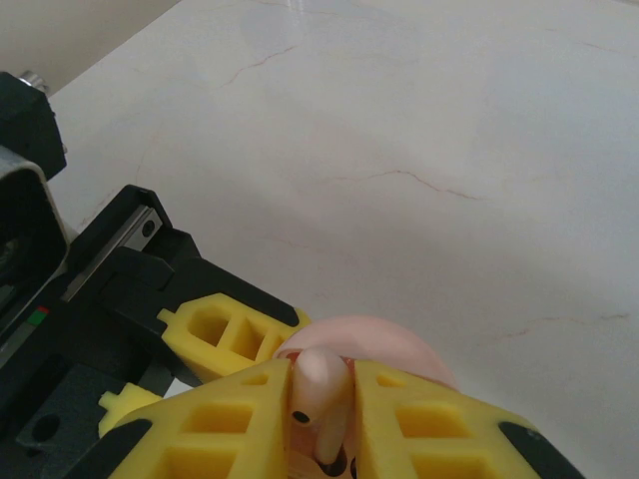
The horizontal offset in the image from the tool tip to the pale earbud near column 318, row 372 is 1 mm to the left.
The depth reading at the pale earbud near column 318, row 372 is 81 mm.
